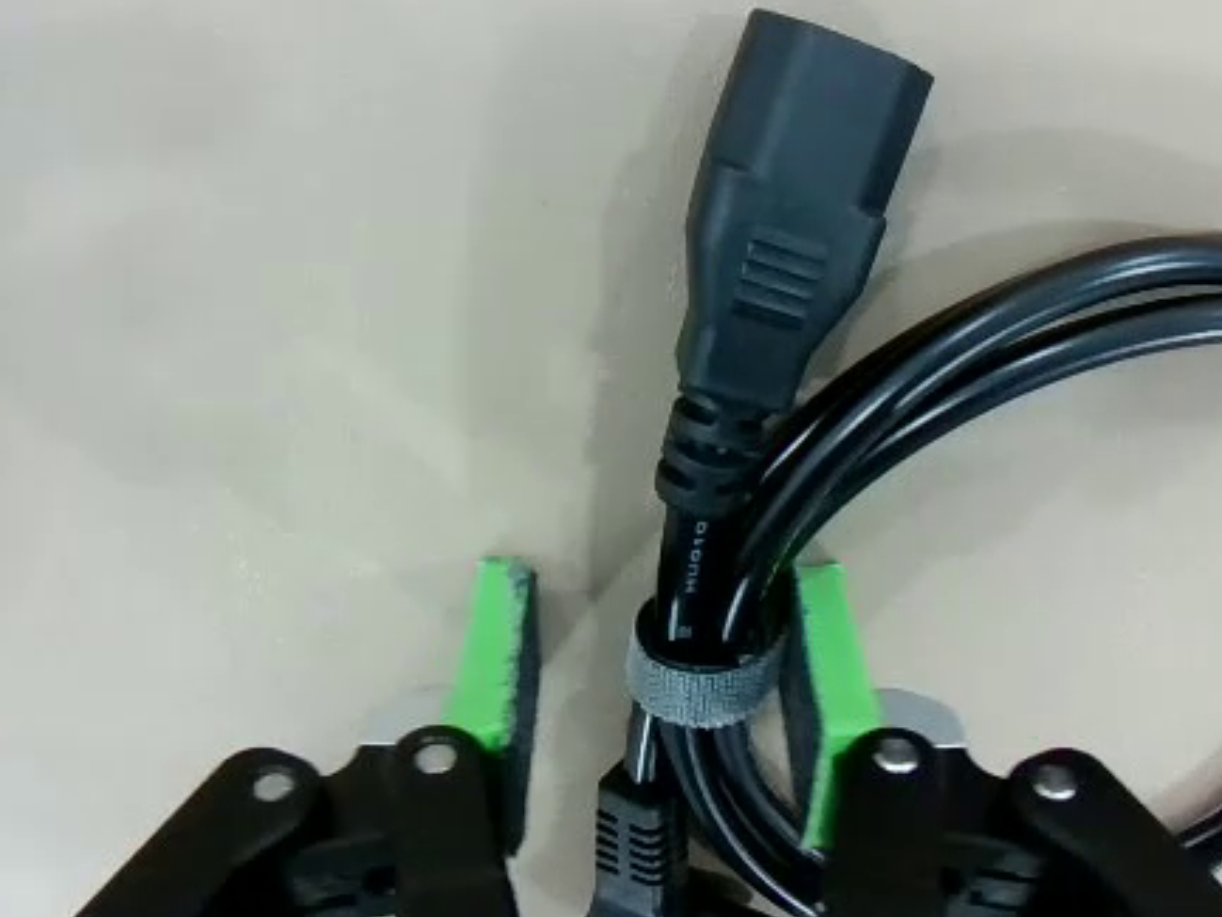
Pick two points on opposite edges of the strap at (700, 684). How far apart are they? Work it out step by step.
Physical size ≈ 2.1 cm
Endpoints: (628, 677), (768, 692)
Size in the image = √((768 - 628)² + (692 - 677)²) = 141 px
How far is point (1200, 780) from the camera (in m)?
0.17
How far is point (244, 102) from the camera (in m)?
0.12
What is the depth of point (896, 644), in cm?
15.8
